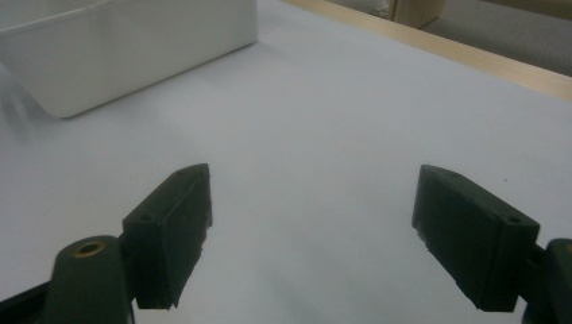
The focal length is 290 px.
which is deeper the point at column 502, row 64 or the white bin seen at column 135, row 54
point at column 502, row 64

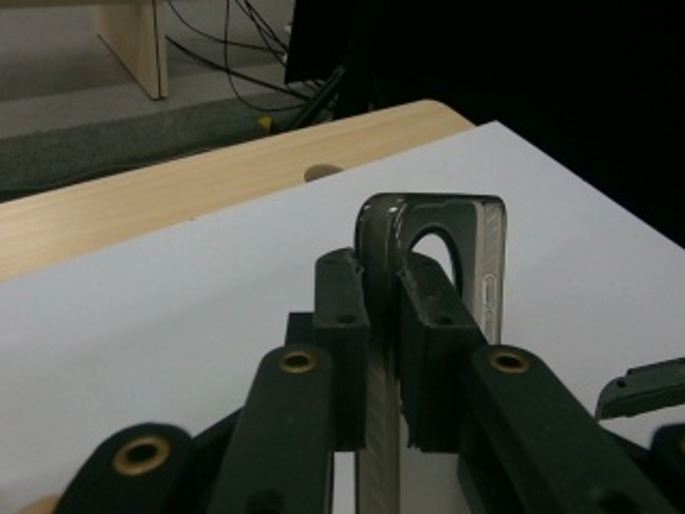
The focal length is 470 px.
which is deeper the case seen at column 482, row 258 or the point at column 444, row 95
point at column 444, row 95

